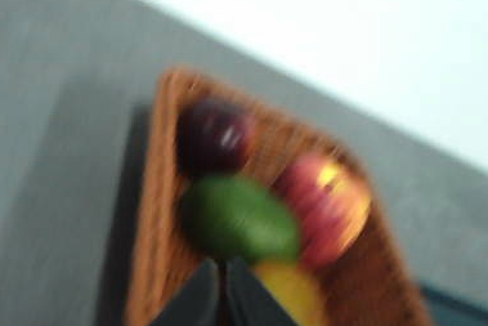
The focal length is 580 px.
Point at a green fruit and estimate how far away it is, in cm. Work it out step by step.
Location: (237, 217)
Endpoints: (181, 210), (298, 226)
Size in the image = √((298 − 181)² + (226 − 210)²) = 118 px
Physical size ≈ 7.6 cm
Distance = focal length × physical size ÷ size in the image = 580 × 7.6 ÷ 118 = 37.4 cm
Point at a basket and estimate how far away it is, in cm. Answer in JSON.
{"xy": [388, 316], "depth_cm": 37.6}
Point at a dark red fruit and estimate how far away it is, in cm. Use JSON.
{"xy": [214, 135], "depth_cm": 42.1}
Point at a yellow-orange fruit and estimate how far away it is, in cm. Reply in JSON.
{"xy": [298, 297], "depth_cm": 32.0}
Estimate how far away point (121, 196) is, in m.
0.406
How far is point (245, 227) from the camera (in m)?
0.354
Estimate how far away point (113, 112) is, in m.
0.489
